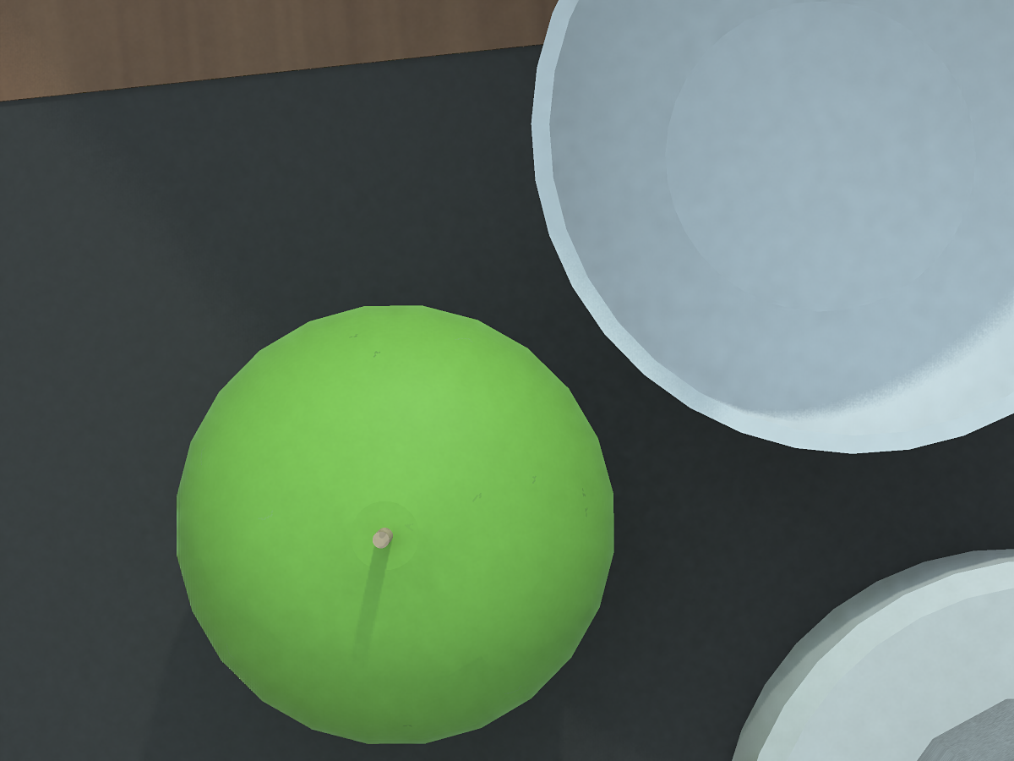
Query: I'd like to know which is nearer the camera: the point at <380, 476> or the point at <94, 610>.
Result: the point at <380, 476>
Query: How far does the camera sit from the point at <560, 193>? [centimeters]
Result: about 35.4 cm
Query: Say how far the point at <560, 193> is from the point at <526, 388>. [centimeters]
Result: about 3.6 cm
Query: Range to the point at <868, 118>? [centimeters]
Result: about 38.9 cm
Query: Quick one: depth of the point at <237, 584>? [centimeters]
Result: about 33.3 cm
Query: i need the depth for the point at <580, 411>
[centimeters]
Result: about 35.4 cm
Query: Let me check the distance from the point at <94, 610> to the point at <868, 118>. [centimeters]
Result: about 17.0 cm
Query: Checking: how far is the point at <526, 388> from my camera right now? [centimeters]
Result: about 34.1 cm
